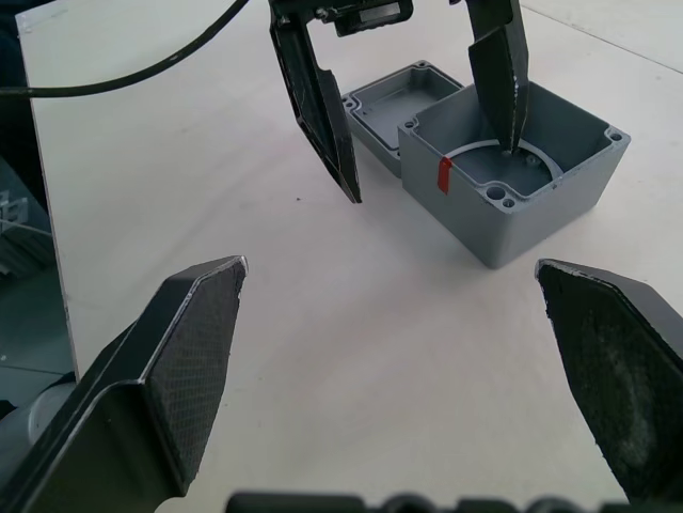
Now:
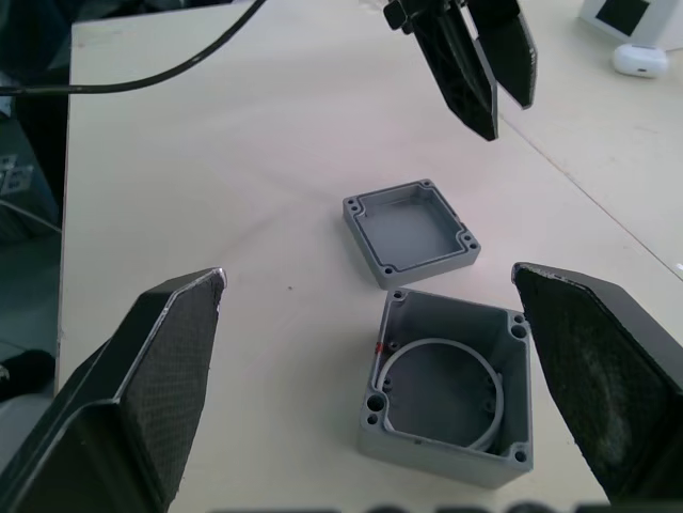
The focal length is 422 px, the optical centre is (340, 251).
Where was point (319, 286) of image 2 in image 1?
[330, 191]
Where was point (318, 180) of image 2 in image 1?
hidden
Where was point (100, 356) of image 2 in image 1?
on the gripper
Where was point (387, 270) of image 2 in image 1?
[399, 153]
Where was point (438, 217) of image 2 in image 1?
[442, 96]
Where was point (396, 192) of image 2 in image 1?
[391, 80]
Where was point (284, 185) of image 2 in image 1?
[269, 107]
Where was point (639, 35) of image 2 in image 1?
out of view
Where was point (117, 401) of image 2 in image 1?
on the gripper
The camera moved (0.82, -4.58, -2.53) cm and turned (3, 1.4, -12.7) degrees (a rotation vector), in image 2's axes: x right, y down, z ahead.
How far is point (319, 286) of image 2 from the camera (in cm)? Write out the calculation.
Match in image 1: (330, 191)
Lens distortion: small
Corrected for the turn = (330, 191) rotated by (-3, -1.4, 12.7) degrees = (331, 211)
Disparity in y = 211 - 286 = -75 px
Pixels from centre = 211 - 251 = -40 px
Depth = (focal length * move down - pixels from centre * move ahead) / disparity = (422 * (-4.58) - (-40) * (-2.53)) / (-75) = (-1932.76 - 101.2) / (-75) = -2033.96 / (-75) = 27.1 cm
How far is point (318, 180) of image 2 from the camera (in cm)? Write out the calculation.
Match in image 1: hidden, so can't triangulate
Estimated depth ≈ 34.0 cm
